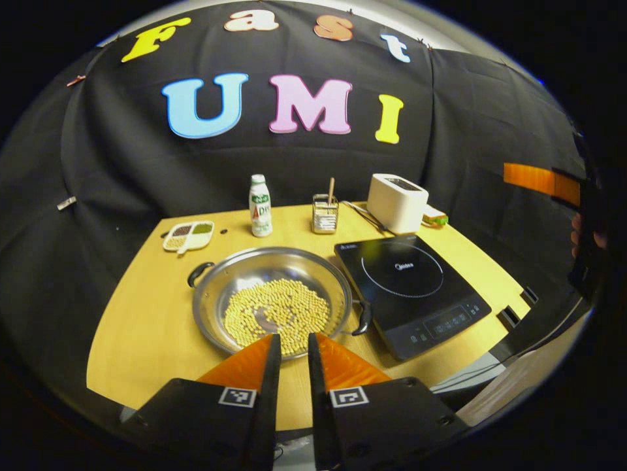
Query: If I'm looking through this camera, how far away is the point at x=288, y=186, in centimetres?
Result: The camera is 87.5 centimetres from the point at x=288, y=186.
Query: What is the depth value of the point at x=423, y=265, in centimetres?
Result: I'd estimate 44.2 centimetres.
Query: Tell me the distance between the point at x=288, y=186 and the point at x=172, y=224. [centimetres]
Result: They're about 51.9 centimetres apart.
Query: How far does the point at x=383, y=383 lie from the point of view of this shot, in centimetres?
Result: Approximately 7.0 centimetres.
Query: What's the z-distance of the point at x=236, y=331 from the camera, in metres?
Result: The depth is 0.311 metres.
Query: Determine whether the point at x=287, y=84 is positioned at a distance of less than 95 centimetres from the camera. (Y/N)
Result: Y
